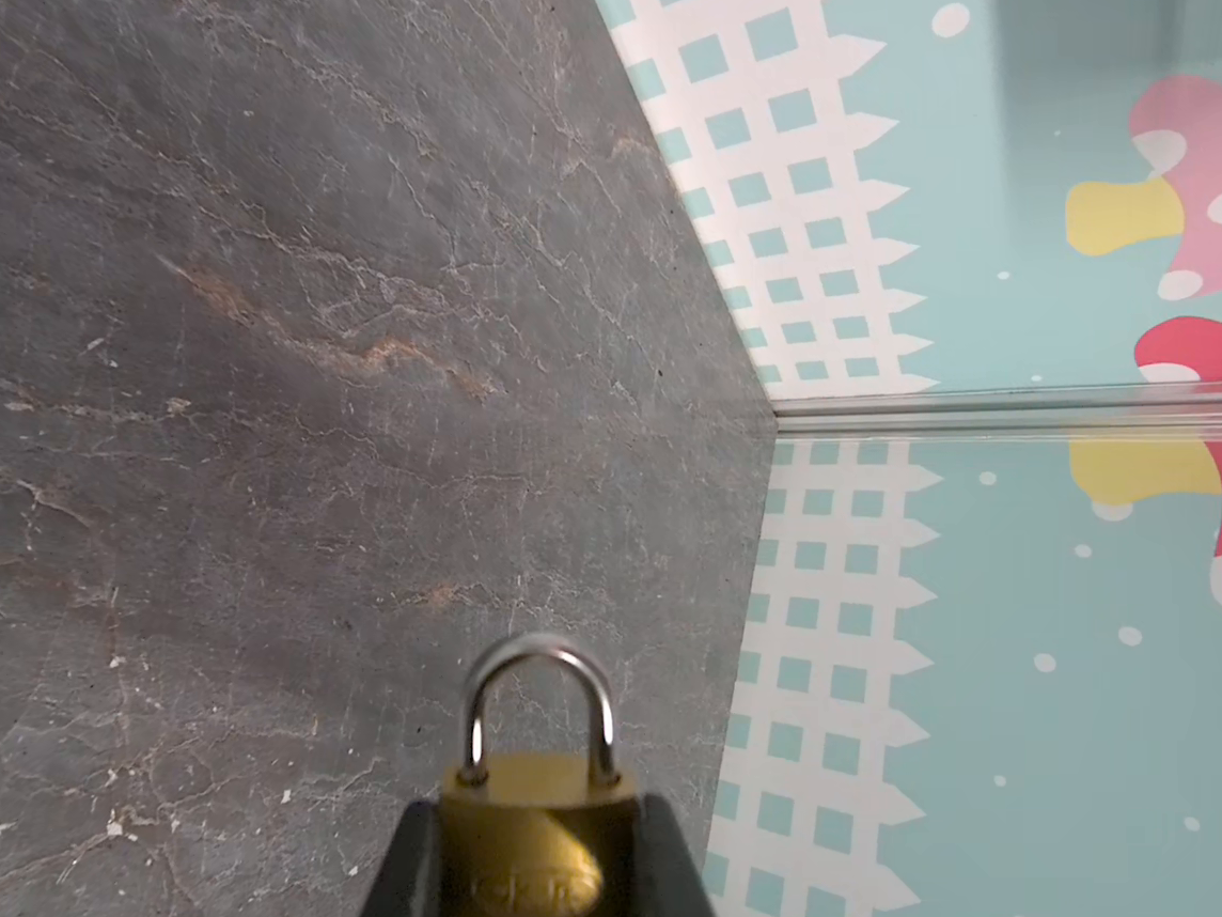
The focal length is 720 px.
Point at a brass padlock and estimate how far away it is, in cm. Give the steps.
Pixel: (536, 812)
Edge pixels: (439, 806), (633, 820)
Apparent span = √((633 - 439)² + (820 - 806)²) = 195 px
True span ≈ 2.4 cm
Distance from the camera = focal length · true span / apparent span = 720 · 2.4 / 195 = 8.9 cm
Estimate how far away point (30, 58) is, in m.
0.208
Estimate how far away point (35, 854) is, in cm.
20.7
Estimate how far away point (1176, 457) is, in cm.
63.6
